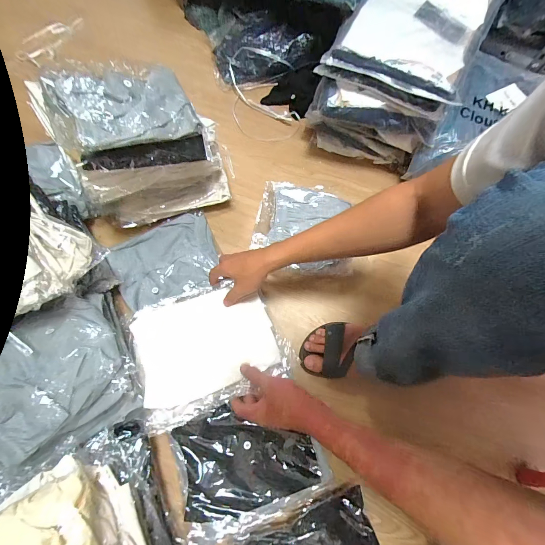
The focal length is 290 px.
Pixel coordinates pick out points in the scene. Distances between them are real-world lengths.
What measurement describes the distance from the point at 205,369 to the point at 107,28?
1030 millimetres

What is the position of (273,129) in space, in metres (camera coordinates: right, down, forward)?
(0.003, -0.379, 0.776)

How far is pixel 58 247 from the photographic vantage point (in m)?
0.45

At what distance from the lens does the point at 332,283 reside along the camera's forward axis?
65.1cm

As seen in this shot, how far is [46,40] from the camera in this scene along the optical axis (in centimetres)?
83.3

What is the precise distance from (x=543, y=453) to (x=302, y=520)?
0.46 meters

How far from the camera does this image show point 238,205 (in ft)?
2.33

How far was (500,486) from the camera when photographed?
0.26 meters

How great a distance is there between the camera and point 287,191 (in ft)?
2.21

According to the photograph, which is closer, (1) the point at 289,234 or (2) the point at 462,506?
(2) the point at 462,506

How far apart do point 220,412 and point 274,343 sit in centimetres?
15.8

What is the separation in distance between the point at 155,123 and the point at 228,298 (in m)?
0.32

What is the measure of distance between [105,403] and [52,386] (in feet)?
0.26

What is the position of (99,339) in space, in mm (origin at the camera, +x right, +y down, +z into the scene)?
(-273, 106, 463)

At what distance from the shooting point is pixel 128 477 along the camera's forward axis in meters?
0.43

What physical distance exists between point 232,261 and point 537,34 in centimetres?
82.9

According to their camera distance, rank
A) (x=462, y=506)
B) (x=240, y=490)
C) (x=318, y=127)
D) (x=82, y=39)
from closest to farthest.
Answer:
1. (x=462, y=506)
2. (x=240, y=490)
3. (x=318, y=127)
4. (x=82, y=39)

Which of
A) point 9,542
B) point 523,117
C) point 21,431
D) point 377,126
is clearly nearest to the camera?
point 523,117

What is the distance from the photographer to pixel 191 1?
0.86 metres

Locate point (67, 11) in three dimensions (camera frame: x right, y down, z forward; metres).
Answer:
(-0.594, -0.757, 0.849)

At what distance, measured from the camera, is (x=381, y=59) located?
53.9 cm

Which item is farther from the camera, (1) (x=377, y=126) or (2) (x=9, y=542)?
(1) (x=377, y=126)

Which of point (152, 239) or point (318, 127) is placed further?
point (318, 127)
